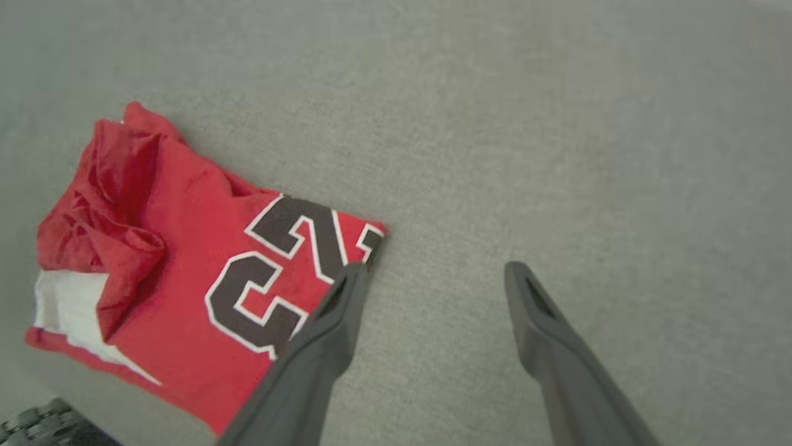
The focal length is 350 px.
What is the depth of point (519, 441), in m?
0.190
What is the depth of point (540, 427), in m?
0.190
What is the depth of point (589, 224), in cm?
21.3
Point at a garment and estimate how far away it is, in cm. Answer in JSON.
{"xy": [191, 260], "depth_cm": 19.9}
